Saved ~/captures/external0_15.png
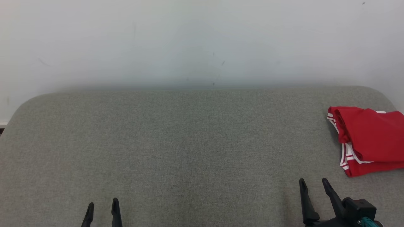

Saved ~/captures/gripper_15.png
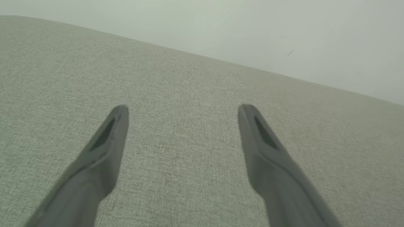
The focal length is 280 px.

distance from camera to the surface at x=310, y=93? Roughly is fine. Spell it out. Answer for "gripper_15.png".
Forty-four centimetres.
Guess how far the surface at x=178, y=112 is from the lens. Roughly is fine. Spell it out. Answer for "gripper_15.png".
Twenty-nine centimetres.
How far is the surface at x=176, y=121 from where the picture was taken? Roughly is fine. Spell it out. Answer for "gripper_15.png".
Twenty-eight centimetres.
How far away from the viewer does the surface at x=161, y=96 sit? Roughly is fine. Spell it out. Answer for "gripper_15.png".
Thirty-one centimetres.
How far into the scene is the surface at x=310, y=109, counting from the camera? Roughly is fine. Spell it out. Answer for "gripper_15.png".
Thirty-eight centimetres.
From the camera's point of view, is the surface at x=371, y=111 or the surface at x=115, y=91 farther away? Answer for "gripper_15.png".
The surface at x=371, y=111.
